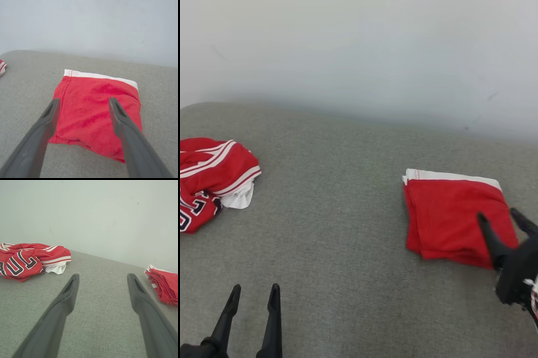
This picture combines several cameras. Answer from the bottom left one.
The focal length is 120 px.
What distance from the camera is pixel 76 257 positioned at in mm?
456

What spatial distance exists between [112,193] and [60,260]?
1.415 ft

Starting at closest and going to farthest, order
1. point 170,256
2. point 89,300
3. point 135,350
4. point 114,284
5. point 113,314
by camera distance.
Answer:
point 135,350 → point 113,314 → point 89,300 → point 114,284 → point 170,256

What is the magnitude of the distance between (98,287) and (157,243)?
0.476 meters

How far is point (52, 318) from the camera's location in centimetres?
6.9

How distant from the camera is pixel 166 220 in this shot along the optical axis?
549mm

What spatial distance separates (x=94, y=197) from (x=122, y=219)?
0.169 m

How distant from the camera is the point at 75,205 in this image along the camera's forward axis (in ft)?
2.014

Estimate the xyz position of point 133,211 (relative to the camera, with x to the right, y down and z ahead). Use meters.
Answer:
(0.217, -0.276, 0.568)

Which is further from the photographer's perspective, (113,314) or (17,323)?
(113,314)

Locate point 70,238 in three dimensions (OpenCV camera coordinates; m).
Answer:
(-0.099, -0.166, 0.682)

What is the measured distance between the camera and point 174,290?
27.1cm

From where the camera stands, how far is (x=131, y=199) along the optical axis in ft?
1.807

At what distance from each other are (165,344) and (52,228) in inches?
28.18

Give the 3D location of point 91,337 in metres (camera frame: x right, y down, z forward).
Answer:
(0.004, 0.118, 0.201)

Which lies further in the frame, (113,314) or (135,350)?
(113,314)

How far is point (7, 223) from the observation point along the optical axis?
72.1 cm

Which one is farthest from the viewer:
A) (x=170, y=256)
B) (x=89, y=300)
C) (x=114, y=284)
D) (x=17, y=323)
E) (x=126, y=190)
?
(x=170, y=256)

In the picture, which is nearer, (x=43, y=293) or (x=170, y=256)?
(x=43, y=293)

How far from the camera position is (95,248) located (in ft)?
2.210

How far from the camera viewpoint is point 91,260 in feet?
1.473

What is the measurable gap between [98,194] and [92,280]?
0.455 m

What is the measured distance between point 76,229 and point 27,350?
2.139 ft
